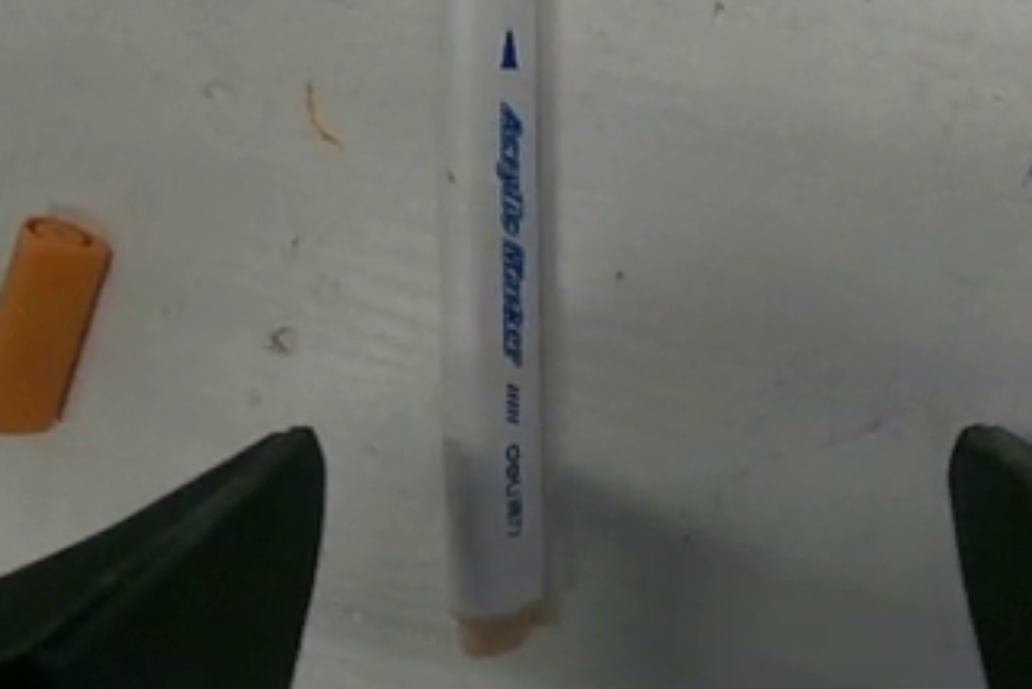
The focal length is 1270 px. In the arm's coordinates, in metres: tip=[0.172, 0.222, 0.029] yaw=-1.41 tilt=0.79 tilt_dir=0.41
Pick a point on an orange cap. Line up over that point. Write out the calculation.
Orange cap: at (33, 325)
Going straight down, the gripper lands at: (666, 383)
Error right in the picture ≈ -0.089 m
Error up in the picture ≈ 0.005 m
Picture right, in the arm's axes = (cos(yaw), sin(yaw)) = (cos(-1.41), sin(-1.41)) = (0.160, -0.987)
Picture up, in the arm's axes = (-sin(yaw), cos(yaw)) = (0.987, 0.160)
Move = error right · picture right + error up · picture up = -0.089 · (0.160, -0.987) + 0.005 · (0.987, 0.160) = (-0.009, 0.089) m
New position = tip + move = (0.172, 0.222) + (-0.009, 0.089) = (0.163, 0.311) m
Length of the move = √((-0.009)² + 0.089²) = 0.089 m
Lined up already (within 0.02 m)? 0.089 ≥ 0.02, so no
